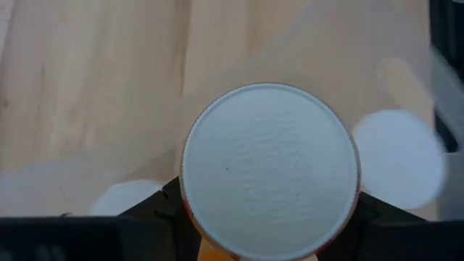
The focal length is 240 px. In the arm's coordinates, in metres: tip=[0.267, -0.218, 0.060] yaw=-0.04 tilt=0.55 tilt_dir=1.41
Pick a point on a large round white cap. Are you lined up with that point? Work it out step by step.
Large round white cap: pixel (270, 170)
Spot straight below the gripper: (255, 173)
Gap right in the picture ≈ -0.004 m
Gap up in the picture ≈ 0.000 m
Picture right, in the arm's axes = (cos(yaw), sin(yaw)) = (cos(-0.04), sin(-0.04)) = (0.999, -0.040)
Picture up, in the arm's axes = (-sin(yaw), cos(yaw)) = (0.040, 0.999)
Move = gap right × picture right + gap up × picture up = -0.004 × (0.999, -0.040) + 0.000 × (0.040, 0.999) = (-0.004, 0.000) m
Target = tip + move = (0.267, -0.218) + (-0.004, 0.000) = (0.263, -0.218) m
Distance to move = √((-0.004)² + 0.000²) = 0.004 m
Lined up (within 0.02 m)? 0.004 < 0.02, so yes
